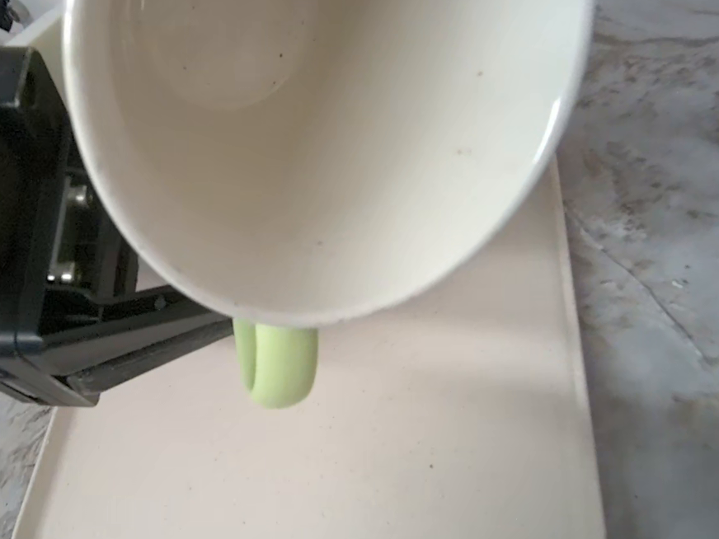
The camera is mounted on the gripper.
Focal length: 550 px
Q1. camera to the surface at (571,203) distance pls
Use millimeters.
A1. ~234 mm.

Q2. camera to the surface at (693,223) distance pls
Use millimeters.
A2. ~212 mm.

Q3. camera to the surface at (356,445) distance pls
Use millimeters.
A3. ~219 mm.

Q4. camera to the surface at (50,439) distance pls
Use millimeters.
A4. ~289 mm.

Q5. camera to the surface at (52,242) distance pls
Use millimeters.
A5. ~123 mm.

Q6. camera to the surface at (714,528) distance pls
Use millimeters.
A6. ~168 mm.

